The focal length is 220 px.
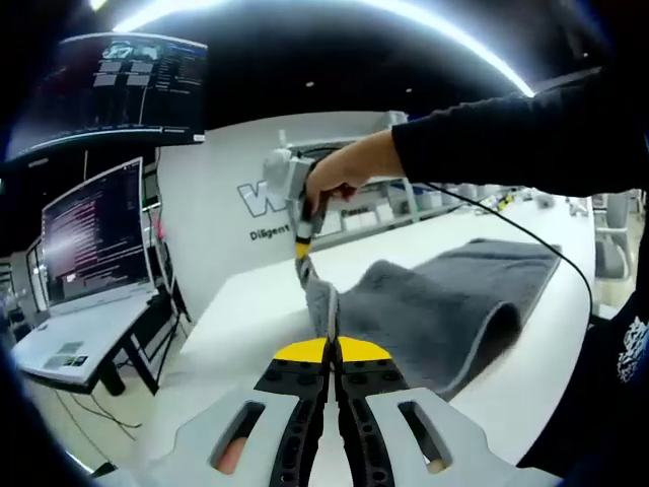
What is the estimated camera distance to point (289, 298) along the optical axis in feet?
1.707

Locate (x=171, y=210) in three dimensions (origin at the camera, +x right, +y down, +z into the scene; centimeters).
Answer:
(-200.6, -41.2, 221.8)

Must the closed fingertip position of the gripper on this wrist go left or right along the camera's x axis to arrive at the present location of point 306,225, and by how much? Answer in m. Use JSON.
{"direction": "left", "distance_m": 0.032}

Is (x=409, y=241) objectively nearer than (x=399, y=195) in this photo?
Yes

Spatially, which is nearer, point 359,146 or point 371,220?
point 359,146

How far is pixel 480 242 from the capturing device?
1.744 ft

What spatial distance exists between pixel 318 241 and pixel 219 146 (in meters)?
1.907

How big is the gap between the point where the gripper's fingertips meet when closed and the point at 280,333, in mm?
263

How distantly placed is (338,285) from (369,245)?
1.716 ft

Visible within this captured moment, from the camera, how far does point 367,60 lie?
201.4 centimetres

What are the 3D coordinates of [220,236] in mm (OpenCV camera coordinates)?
(-1370, -73, 2507)

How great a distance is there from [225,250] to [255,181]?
985 millimetres

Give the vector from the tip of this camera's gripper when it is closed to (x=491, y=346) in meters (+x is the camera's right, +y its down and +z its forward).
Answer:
(0.186, 0.066, 0.045)

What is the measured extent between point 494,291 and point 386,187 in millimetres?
3301

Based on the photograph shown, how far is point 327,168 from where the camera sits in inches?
11.84

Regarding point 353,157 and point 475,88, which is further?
point 475,88

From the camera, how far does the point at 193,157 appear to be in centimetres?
233.1

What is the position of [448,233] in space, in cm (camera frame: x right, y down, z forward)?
(50.3, -3.7, 80.2)

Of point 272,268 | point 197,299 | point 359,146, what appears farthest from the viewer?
point 197,299

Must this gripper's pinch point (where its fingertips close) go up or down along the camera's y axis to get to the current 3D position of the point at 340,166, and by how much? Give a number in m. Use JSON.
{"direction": "up", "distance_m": 0.159}

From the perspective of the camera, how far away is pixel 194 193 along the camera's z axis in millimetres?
2356

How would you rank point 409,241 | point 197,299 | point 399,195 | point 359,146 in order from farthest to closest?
point 399,195, point 197,299, point 409,241, point 359,146

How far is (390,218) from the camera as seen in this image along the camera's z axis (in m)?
2.878

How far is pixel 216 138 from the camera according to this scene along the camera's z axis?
2458 millimetres

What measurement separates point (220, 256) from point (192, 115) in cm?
242.8

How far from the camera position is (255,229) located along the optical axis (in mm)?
2689

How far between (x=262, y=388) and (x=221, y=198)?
9.429 ft
